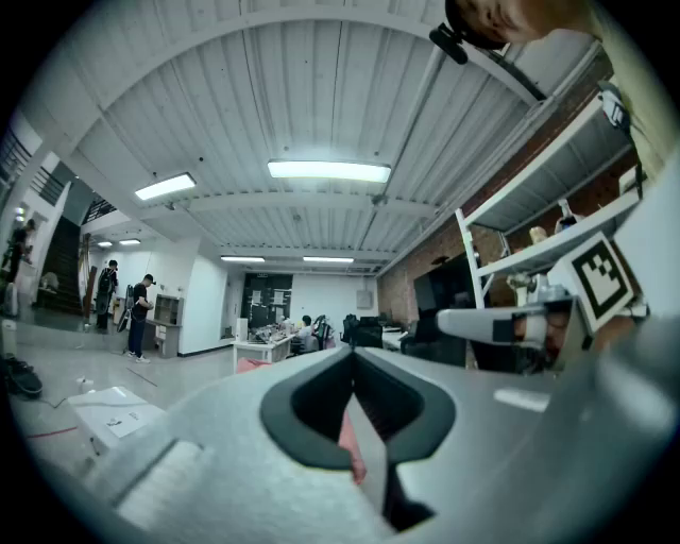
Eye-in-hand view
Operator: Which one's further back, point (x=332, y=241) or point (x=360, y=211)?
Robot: point (x=332, y=241)
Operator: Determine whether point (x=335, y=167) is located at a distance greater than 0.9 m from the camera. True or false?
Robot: true
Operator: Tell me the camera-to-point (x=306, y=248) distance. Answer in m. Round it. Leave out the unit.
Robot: 4.2
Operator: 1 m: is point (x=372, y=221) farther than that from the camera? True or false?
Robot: true
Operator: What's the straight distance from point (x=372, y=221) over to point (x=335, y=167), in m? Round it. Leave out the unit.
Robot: 1.7
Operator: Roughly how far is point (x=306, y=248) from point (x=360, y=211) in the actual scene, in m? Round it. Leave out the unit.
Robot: 2.0
